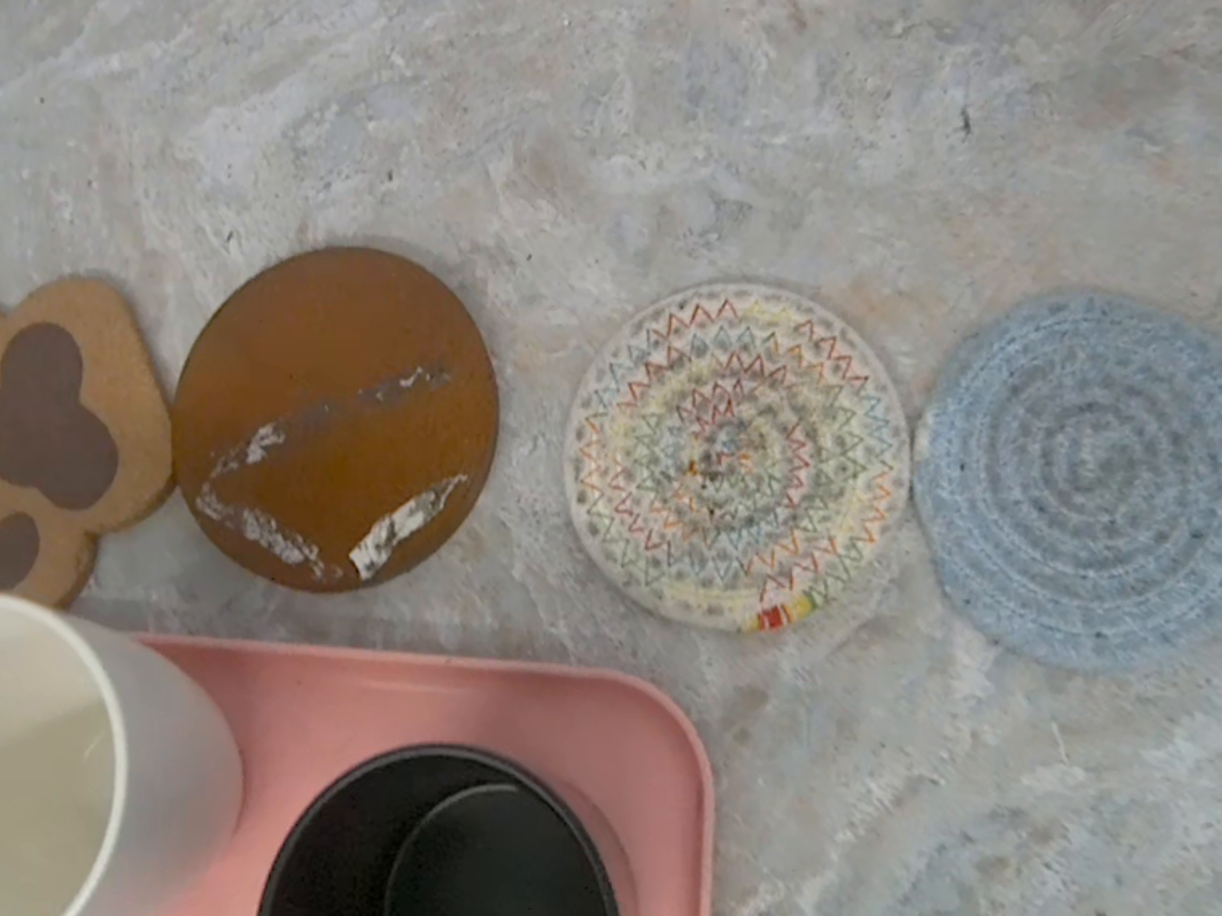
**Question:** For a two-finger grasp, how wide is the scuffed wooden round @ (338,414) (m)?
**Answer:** 0.113 m

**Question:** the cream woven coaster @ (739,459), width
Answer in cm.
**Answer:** 10.6 cm

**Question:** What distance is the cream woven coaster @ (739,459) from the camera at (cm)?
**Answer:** 34.6 cm

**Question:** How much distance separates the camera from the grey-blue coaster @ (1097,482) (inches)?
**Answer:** 13.0 in

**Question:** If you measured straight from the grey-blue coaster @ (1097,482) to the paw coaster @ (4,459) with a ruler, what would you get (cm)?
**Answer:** 36.0 cm

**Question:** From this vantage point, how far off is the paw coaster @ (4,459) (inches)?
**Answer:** 14.9 in

